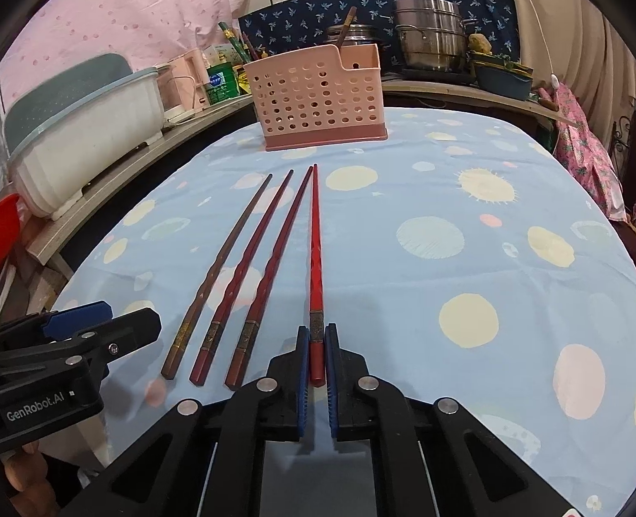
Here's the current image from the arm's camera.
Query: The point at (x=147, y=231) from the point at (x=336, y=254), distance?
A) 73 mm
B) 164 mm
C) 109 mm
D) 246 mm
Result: D
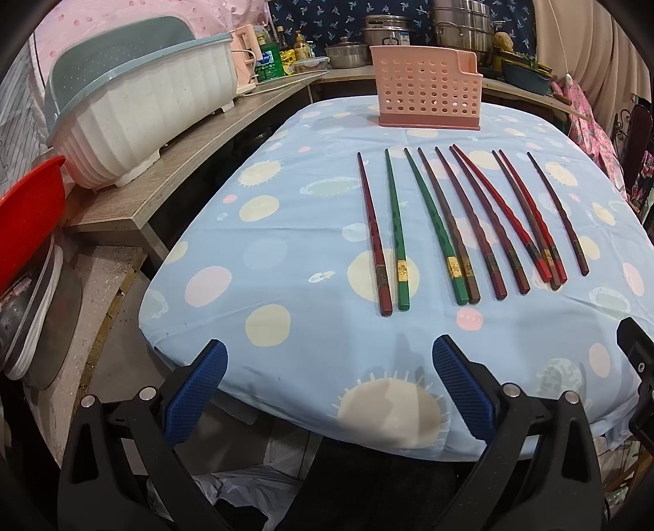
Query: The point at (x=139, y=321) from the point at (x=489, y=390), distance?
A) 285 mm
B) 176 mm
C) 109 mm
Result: A
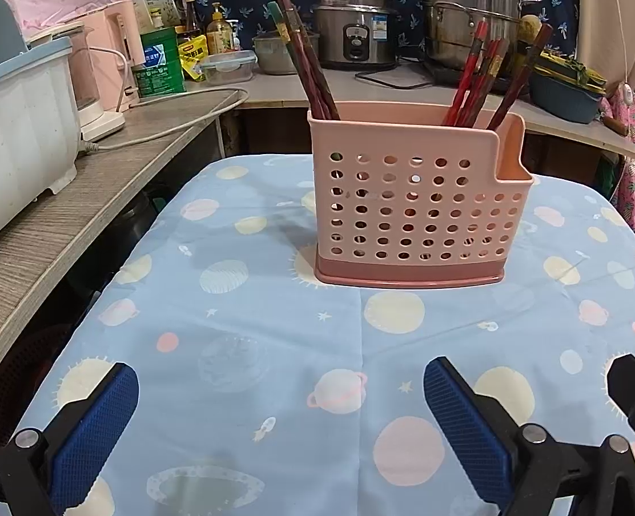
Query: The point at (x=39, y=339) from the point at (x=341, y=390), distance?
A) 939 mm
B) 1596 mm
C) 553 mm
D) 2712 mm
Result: C
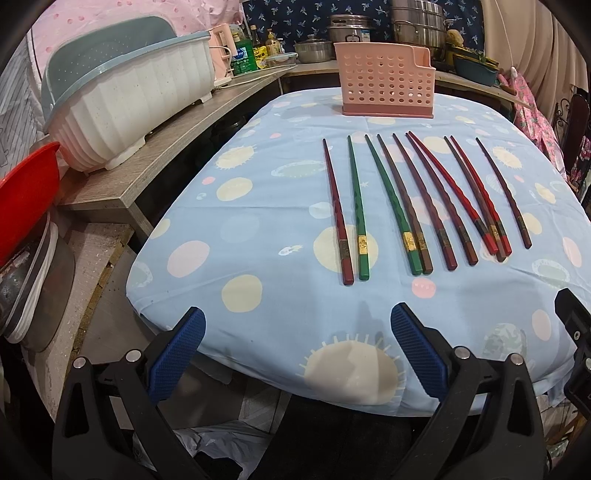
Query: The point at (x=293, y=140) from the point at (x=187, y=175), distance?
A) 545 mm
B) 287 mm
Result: A
